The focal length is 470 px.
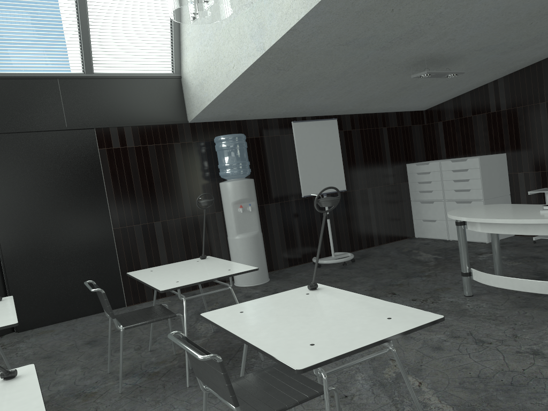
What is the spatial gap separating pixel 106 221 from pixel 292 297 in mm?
3357

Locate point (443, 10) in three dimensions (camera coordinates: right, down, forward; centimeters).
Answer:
(138, -159, 386)

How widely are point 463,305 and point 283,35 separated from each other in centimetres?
266

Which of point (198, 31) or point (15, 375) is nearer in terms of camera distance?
point (15, 375)

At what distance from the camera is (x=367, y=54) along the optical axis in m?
4.52

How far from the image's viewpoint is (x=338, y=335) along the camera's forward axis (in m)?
1.81

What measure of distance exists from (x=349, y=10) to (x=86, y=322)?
12.6ft

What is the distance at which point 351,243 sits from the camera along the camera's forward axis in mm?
6876

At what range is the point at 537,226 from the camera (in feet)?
11.4

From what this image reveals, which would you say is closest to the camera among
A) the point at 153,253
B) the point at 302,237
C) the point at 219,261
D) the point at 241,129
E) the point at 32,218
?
the point at 219,261

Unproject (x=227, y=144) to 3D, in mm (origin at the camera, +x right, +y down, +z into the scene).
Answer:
(-535, -700, 5421)

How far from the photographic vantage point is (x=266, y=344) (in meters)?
1.81

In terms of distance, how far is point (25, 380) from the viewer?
1.74m

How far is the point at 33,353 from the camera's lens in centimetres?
408

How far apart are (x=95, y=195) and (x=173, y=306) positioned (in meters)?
1.46

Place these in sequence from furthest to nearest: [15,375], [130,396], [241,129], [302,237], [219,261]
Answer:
[302,237] → [241,129] → [219,261] → [130,396] → [15,375]

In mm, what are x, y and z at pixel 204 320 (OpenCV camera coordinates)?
(-651, 1076, 4427)

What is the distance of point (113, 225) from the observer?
5.18 meters

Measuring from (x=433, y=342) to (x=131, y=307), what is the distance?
3.32 m

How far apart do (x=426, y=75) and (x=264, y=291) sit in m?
2.91

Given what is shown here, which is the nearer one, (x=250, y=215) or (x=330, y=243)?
(x=250, y=215)

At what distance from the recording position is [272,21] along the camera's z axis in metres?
3.82
